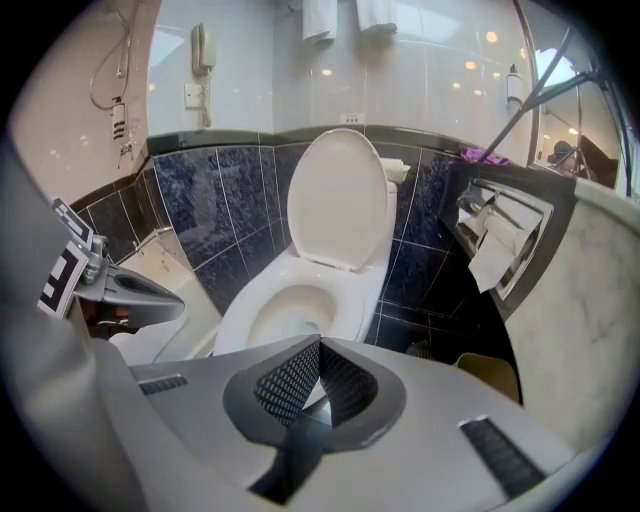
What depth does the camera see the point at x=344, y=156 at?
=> 413 mm.
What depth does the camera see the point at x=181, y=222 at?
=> 397 mm.
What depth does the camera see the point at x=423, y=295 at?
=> 755 mm.
